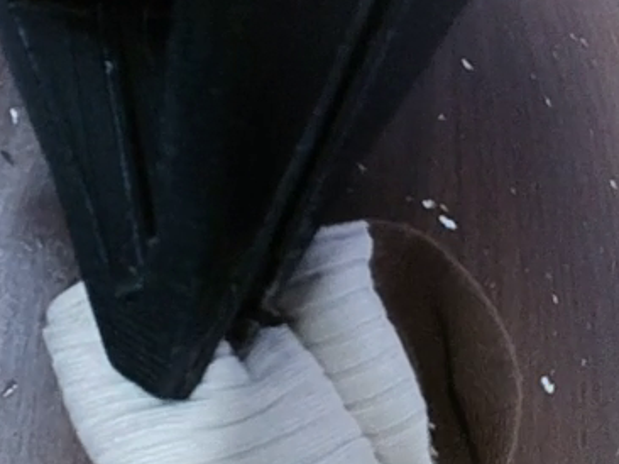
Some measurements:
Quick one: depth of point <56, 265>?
0.113 m.
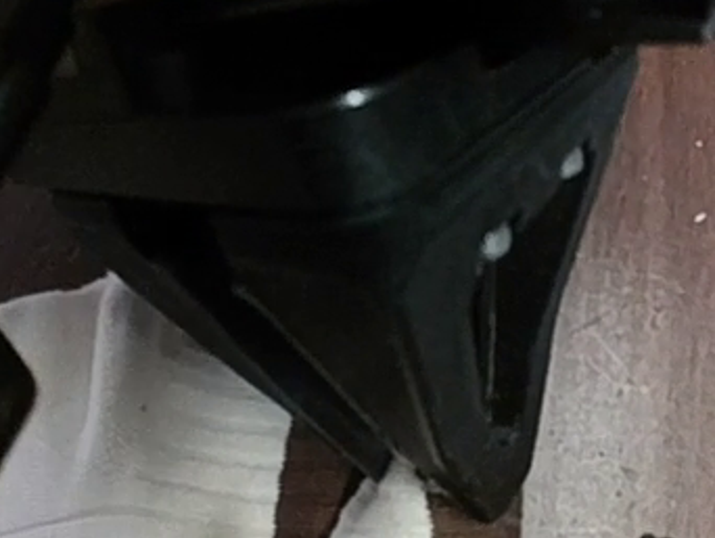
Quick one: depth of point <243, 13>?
0.054 m.
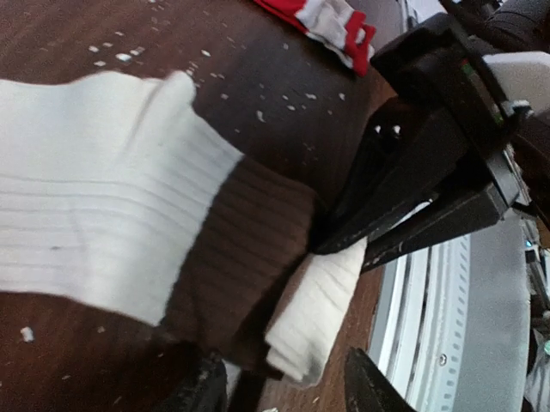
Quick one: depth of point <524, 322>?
0.408 m.
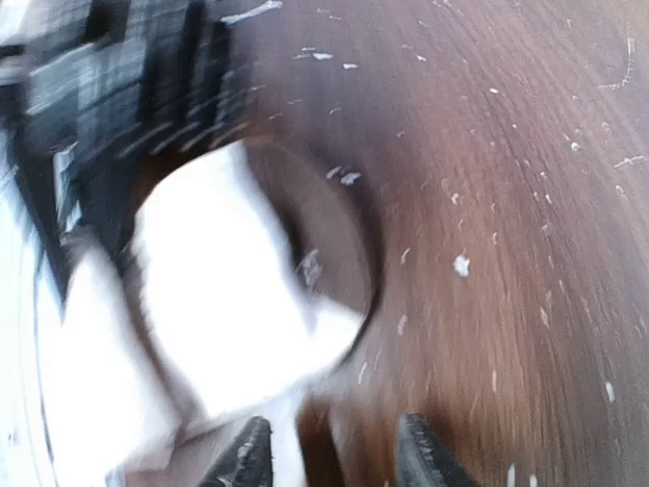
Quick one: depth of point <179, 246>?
0.118 m.
